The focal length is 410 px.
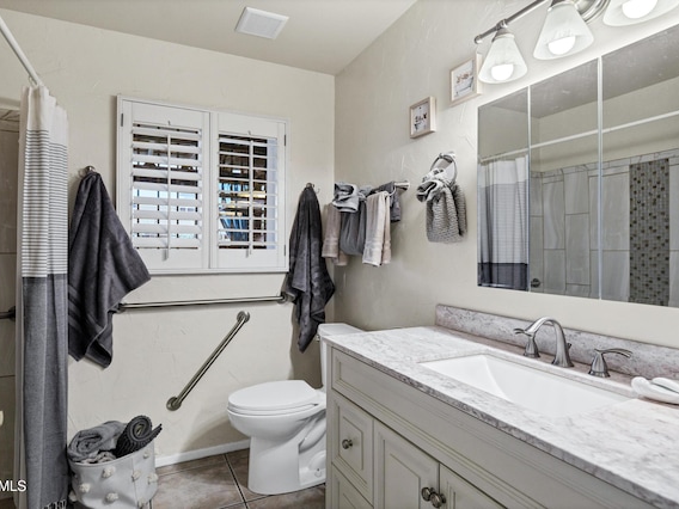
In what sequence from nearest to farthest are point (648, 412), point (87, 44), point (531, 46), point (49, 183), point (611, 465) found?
point (611, 465), point (648, 412), point (531, 46), point (49, 183), point (87, 44)

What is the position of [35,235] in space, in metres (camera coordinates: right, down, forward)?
(-1.27, -0.08, 1.66)

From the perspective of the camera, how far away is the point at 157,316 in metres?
2.27

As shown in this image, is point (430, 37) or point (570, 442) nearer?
point (570, 442)

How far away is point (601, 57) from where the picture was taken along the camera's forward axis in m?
1.22

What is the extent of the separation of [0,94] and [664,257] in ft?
9.09

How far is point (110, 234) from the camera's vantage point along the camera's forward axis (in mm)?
2030

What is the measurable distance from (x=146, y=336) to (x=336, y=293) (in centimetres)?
119

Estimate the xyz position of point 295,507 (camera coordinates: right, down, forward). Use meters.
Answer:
(-0.21, 1.18, 1.90)

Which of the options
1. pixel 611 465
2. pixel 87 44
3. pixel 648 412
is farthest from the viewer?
pixel 87 44

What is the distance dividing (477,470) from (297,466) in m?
1.36

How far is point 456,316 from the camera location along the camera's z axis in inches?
67.5

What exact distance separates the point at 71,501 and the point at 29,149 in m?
1.54

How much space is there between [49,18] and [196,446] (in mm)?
2440

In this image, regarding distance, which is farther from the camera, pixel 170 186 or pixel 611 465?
pixel 170 186

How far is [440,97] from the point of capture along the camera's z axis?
1.84m

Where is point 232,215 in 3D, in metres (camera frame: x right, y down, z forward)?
(-0.64, -0.23, 2.40)

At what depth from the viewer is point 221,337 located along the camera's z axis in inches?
95.6

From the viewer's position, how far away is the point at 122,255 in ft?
6.71

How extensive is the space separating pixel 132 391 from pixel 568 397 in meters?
2.10

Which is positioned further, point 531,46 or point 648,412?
point 531,46

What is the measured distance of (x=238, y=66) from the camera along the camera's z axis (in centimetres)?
249

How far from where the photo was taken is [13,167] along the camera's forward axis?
1.97m
